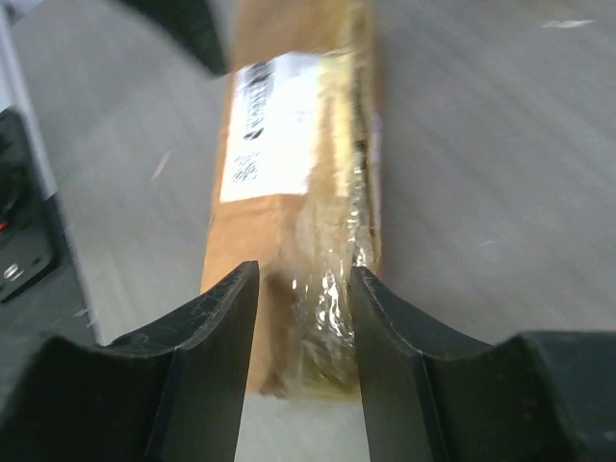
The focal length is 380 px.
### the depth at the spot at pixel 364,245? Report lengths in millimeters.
Close to 153 mm.

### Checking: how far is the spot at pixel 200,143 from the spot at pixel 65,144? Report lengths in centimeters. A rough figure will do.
Roughly 15 cm.

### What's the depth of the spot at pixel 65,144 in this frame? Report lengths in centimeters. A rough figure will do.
35 cm.

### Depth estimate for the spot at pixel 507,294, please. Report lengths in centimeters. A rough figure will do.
It's about 20 cm away.

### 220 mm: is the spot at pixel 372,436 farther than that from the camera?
no

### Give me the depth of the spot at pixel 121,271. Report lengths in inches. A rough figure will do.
11 in, roughly.

